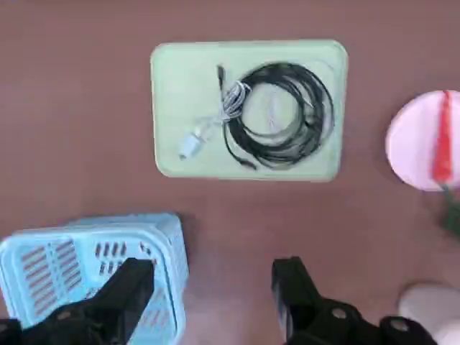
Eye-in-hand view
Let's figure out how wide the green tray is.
27.3 centimeters.
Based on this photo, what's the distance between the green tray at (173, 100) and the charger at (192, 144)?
9.6 centimeters.
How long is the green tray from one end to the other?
38.5 centimeters.
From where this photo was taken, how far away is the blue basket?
67.0 centimeters.
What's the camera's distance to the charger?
58.5 centimeters.
